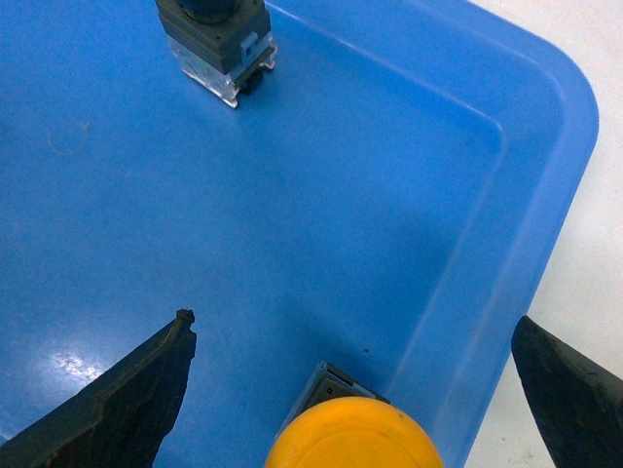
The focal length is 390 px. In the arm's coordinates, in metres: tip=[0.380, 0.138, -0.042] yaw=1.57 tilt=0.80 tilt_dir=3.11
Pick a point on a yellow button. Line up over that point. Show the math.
Yellow button: at (351, 433)
Spot straight below the gripper: (336, 343)
Offset right in the picture ≈ -0.003 m
Offset up in the picture ≈ -0.020 m
Picture right, in the arm's axes = (cos(yaw), sin(yaw)) = (cos(1.57), sin(1.57)) = (0.001, 1.000)
Picture up, in the arm's axes = (-sin(yaw), cos(yaw)) = (-1.000, 0.001)
Move = offset right × picture right + offset up × picture up = -0.003 × (0.001, 1.000) + (-0.020) × (-1.000, 0.001) = (0.020, -0.003) m
Goal = tip + move = (0.380, 0.138) + (0.020, -0.003) = (0.400, 0.135) m
Distance to move = √(0.020² + (-0.003)²) = 0.02022 m
Already lined up (within 0.02 m)? 0.02022 ≥ 0.02, so no
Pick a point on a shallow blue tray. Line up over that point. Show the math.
Shallow blue tray: at (507, 243)
Spot straight below the gripper: (336, 343)
Offset right in the picture ≈ 0.061 m
Offset up in the picture ≈ 0.036 m
Picture right, in the arm's axes = (cos(yaw), sin(yaw)) = (cos(1.57), sin(1.57)) = (0.001, 1.000)
Picture up, in the arm's axes = (-sin(yaw), cos(yaw)) = (-1.000, 0.001)
Move = offset right × picture right + offset up × picture up = 0.061 × (0.001, 1.000) + 0.036 × (-1.000, 0.001) = (-0.036, 0.061) m
Goal = tip + move = (0.380, 0.138) + (-0.036, 0.061) = (0.344, 0.199) m
Distance to move = √((-0.036)² + 0.061²) = 0.071 m
Already lined up (within 0.02 m)? 0.071 ≥ 0.02, so no
